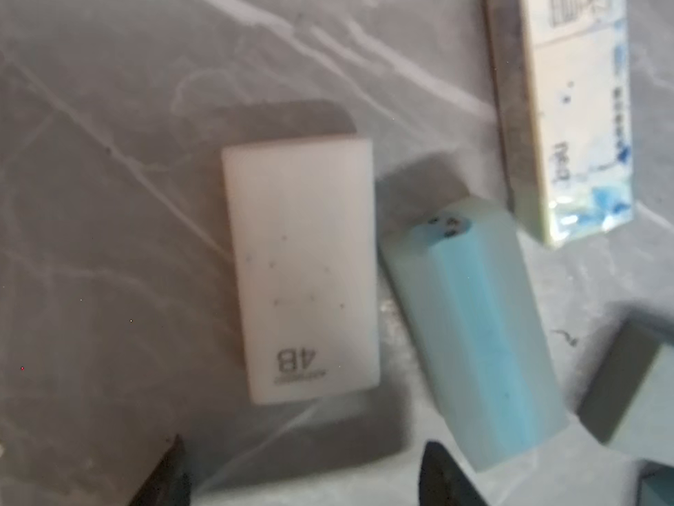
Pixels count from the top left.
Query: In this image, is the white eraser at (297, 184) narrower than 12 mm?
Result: No.
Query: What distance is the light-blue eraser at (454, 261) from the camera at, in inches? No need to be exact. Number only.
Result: 3
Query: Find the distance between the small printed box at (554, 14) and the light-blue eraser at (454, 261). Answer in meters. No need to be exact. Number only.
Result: 0.04
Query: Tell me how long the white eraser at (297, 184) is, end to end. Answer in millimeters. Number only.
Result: 44
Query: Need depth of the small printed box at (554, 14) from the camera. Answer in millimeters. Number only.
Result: 71
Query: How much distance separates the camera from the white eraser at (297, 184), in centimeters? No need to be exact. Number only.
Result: 8
